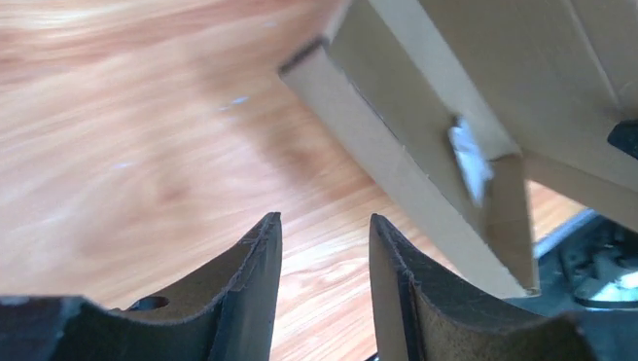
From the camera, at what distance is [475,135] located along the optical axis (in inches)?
13.01

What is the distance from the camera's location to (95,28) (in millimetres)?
232

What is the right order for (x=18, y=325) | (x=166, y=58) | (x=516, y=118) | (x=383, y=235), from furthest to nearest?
(x=516, y=118) → (x=166, y=58) → (x=383, y=235) → (x=18, y=325)

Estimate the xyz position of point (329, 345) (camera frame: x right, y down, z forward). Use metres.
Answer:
(0.007, 0.120, 0.306)

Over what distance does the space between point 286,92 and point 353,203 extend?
9.2 centimetres

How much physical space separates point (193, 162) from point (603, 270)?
0.42 metres

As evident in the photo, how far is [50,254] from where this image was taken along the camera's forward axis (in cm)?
23.1

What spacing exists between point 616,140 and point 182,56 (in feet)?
0.78

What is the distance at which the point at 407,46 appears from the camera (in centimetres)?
29.5

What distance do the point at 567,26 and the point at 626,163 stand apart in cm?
10.2

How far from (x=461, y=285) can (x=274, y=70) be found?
0.717 feet

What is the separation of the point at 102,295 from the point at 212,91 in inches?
5.30

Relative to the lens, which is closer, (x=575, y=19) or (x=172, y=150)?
(x=575, y=19)

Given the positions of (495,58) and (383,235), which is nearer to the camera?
(383,235)

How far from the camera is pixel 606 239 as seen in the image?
42.0 centimetres

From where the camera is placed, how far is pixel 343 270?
30.7 cm

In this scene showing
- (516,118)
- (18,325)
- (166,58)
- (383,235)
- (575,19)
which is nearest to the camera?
(18,325)

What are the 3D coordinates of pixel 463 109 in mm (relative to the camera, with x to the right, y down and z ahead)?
(111, -55, 320)

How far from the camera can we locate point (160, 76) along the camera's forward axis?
0.25 meters

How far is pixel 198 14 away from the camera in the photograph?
254mm

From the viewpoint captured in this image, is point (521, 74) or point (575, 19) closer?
point (575, 19)

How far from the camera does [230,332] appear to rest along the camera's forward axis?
70 mm

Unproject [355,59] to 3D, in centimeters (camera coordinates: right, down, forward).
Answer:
(2.3, -7.7, 26.7)
